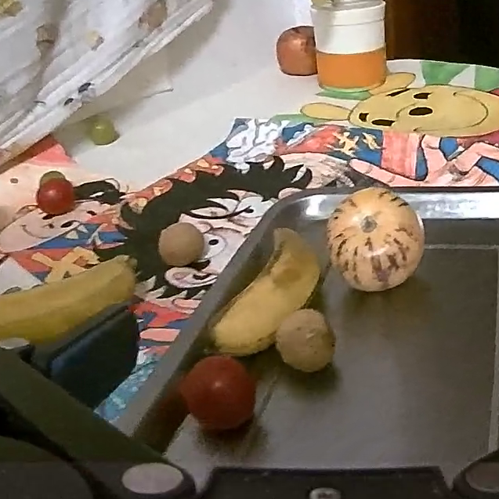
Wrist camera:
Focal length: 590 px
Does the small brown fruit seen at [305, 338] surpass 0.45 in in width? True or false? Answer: true
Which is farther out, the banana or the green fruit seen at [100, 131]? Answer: green fruit
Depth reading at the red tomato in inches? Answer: 8.8
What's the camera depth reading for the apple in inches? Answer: 27.1
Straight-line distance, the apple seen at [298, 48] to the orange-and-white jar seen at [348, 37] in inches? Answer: 3.8
